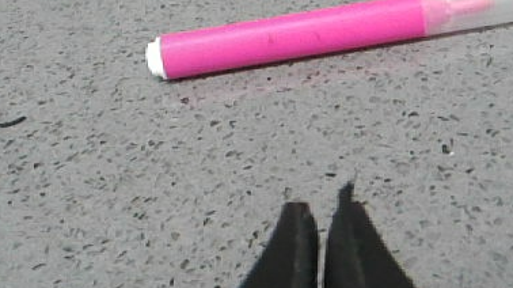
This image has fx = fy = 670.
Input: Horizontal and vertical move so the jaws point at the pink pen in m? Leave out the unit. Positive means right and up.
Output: 0.002, 0.000
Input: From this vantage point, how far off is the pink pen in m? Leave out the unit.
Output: 0.229
